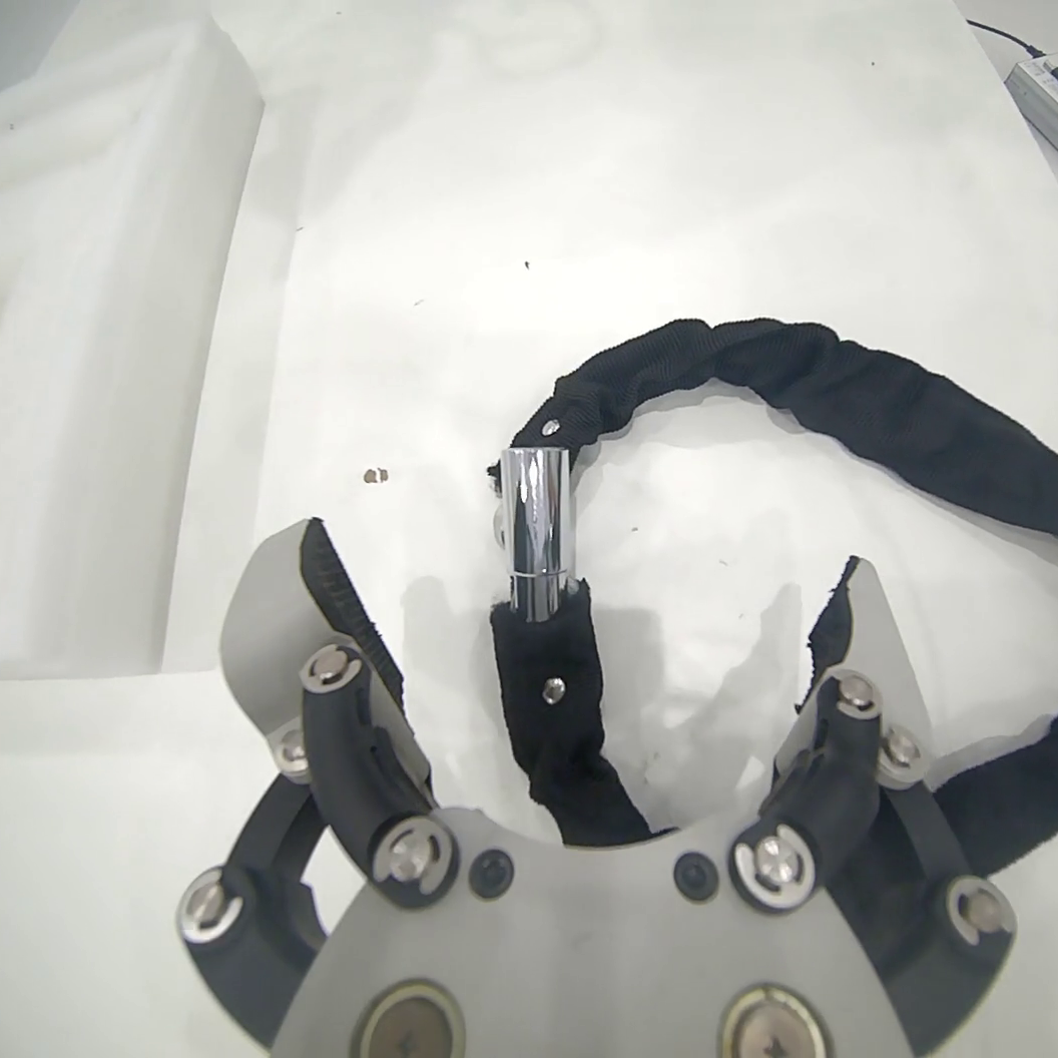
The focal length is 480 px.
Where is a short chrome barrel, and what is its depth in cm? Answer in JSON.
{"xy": [536, 527], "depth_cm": 12.9}
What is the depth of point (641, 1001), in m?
0.05
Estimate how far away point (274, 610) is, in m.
0.09
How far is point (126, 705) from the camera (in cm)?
16.2
